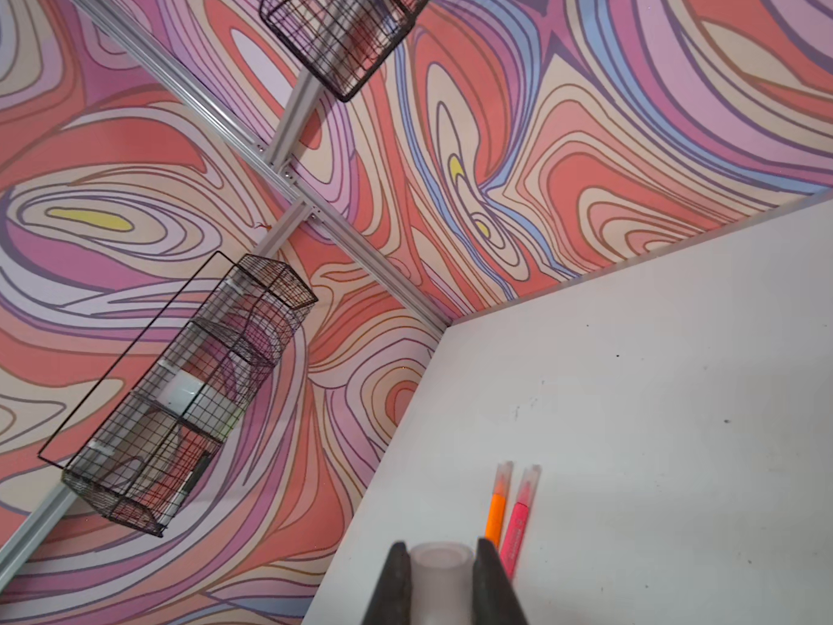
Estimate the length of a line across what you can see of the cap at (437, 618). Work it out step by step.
Real size ~ 1.0 cm
Opposite edges: (411, 618), (471, 618)
Apparent size = 471 - 411 = 60 px
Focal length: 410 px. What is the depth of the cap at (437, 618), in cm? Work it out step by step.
Distance = focal length * real size / apparent size = 410 * 1.0 / 60 = 6.8 cm
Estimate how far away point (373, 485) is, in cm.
71.7
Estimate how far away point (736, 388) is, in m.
0.35
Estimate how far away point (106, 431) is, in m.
0.56
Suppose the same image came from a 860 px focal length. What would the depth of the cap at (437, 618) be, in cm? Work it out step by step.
Distance = focal length * real size / apparent size = 860 * 1.0 / 60 = 14.3 cm
